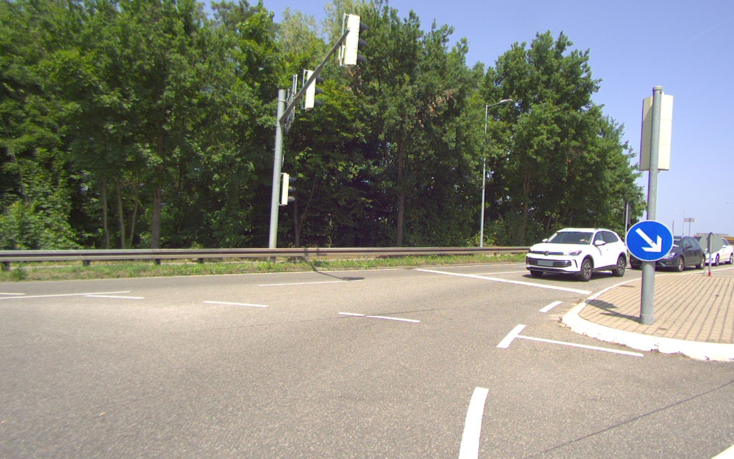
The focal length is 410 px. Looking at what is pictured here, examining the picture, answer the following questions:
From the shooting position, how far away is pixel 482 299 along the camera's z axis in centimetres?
840

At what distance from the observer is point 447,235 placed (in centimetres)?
2430

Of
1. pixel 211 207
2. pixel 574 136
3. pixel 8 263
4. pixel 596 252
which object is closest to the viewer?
pixel 8 263

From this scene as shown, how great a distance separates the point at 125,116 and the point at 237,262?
21.7 ft

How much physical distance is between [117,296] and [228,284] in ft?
8.23

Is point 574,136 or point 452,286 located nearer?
point 452,286

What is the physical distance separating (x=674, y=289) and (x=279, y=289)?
9030mm

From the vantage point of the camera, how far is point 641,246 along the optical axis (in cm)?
622

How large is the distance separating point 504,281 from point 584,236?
14.9 ft

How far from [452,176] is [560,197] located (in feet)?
53.8

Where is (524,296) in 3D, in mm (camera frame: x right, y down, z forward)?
(3433, 1410, 8968)

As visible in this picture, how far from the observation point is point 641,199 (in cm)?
4087

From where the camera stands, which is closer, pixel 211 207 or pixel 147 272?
pixel 147 272

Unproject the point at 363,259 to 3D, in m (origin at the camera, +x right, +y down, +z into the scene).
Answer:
(-0.13, 1.18, 16.64)

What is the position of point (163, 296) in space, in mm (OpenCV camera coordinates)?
(-4133, 1308, 8314)

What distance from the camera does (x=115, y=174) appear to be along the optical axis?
16.1 meters

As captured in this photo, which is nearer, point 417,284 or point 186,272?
point 417,284

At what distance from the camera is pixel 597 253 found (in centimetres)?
1352

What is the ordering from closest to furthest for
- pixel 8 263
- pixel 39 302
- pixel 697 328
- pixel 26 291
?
pixel 697 328
pixel 39 302
pixel 26 291
pixel 8 263

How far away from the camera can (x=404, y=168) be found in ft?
71.9

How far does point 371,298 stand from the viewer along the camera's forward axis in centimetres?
826

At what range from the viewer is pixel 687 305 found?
7.25 m

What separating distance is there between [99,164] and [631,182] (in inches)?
1434
